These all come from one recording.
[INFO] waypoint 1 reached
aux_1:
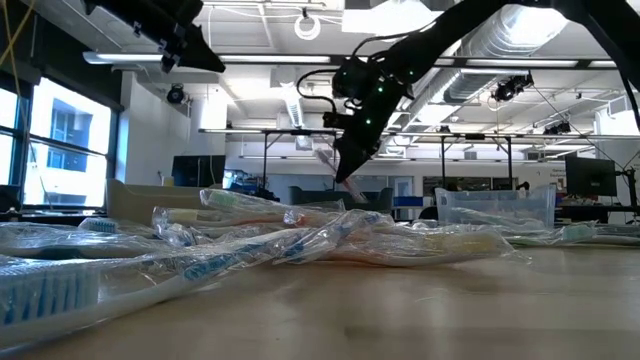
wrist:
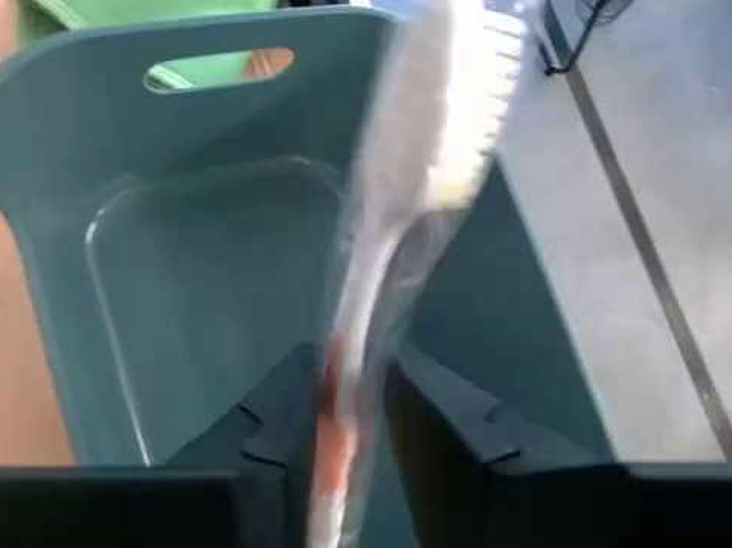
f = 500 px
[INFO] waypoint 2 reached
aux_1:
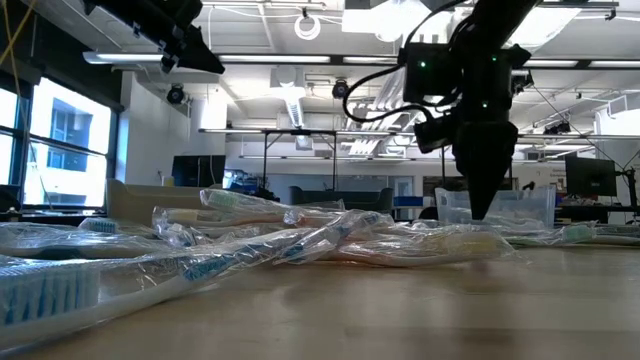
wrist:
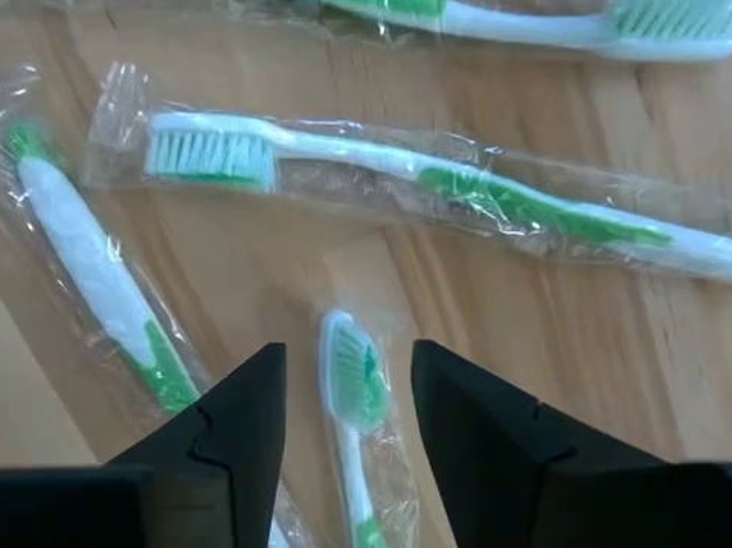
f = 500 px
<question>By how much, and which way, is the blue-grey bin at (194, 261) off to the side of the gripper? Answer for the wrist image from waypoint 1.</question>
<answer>Left by 56 mm.</answer>
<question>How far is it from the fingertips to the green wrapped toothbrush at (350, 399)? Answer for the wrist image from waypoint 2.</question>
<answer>30 mm.</answer>
